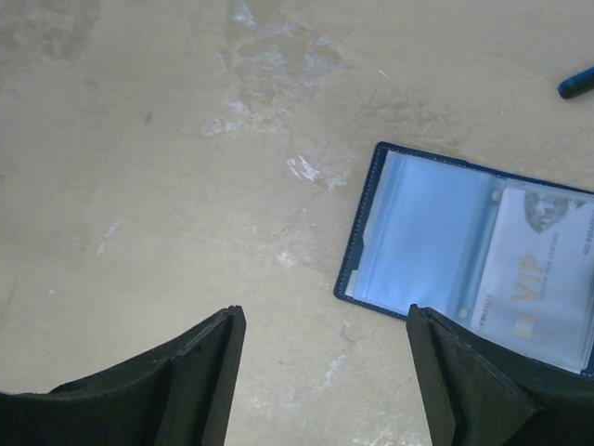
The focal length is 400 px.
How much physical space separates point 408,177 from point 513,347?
0.115m

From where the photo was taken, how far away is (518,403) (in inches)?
2.54

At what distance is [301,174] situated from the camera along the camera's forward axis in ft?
0.924

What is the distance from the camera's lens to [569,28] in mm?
234

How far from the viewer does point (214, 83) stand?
1.030 ft

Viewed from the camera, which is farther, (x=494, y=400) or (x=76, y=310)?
(x=76, y=310)

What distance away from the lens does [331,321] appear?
0.262m

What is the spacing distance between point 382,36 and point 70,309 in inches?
12.44

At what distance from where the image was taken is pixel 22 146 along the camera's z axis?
1.222 feet

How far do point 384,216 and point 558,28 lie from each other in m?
0.159

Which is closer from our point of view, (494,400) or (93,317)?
(494,400)

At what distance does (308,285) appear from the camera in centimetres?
27.0

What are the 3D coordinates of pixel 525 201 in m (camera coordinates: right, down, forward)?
(0.133, -0.013, 0.222)

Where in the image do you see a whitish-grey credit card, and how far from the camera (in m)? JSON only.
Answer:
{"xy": [539, 274], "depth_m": 0.215}

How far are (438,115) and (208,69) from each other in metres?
0.178

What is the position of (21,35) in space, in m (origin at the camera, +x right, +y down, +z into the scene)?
(-0.250, -0.170, 0.389)

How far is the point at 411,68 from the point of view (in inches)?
10.40

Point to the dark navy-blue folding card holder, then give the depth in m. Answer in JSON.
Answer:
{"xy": [414, 232], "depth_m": 0.241}

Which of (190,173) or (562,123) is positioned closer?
(562,123)
